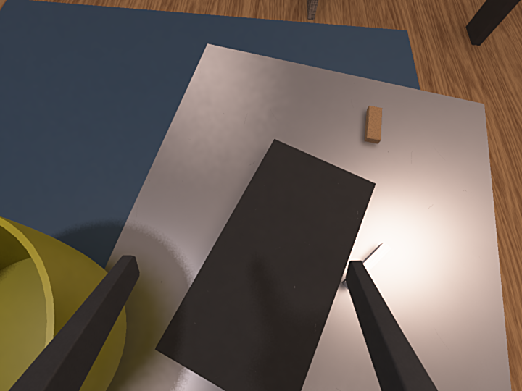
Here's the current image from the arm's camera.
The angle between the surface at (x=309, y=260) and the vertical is 90 deg.
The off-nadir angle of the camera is 22 deg.
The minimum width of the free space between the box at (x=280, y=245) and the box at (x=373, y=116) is 6.5 cm.
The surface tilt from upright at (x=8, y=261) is 11 deg.
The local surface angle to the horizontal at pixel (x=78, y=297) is 89 deg.
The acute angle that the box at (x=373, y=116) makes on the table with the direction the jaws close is 79 deg.
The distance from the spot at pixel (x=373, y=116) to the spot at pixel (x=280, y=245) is 22.0 cm.
